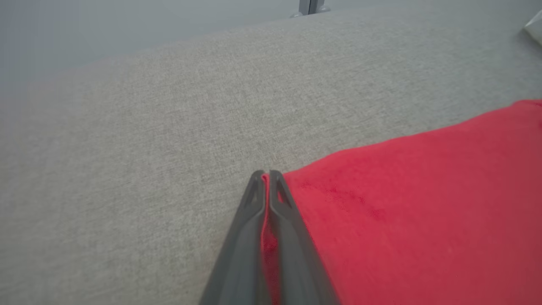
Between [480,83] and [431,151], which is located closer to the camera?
[431,151]

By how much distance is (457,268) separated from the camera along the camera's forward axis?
74mm

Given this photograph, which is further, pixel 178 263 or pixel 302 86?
pixel 302 86

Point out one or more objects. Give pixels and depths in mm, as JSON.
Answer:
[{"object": "garment", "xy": [423, 203], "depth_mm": 89}]

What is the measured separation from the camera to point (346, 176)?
97mm

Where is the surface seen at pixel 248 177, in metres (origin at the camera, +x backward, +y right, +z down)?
(-0.103, -0.012, 0.008)

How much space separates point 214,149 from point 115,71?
0.418 ft

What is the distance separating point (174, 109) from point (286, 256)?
11.4cm

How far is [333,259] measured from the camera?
78 mm

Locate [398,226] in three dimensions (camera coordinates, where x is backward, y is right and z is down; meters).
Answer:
(-0.084, 0.052, 0.026)

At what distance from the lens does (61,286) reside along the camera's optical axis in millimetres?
79

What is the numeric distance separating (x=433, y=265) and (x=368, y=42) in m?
0.17

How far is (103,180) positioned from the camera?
10.5cm

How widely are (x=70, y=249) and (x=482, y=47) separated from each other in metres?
0.31

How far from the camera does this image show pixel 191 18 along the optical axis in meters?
0.40

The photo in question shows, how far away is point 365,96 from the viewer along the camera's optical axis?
0.432 feet

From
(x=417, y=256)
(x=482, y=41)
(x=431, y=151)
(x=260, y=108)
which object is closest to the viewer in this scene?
(x=417, y=256)

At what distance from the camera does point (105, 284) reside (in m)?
0.08
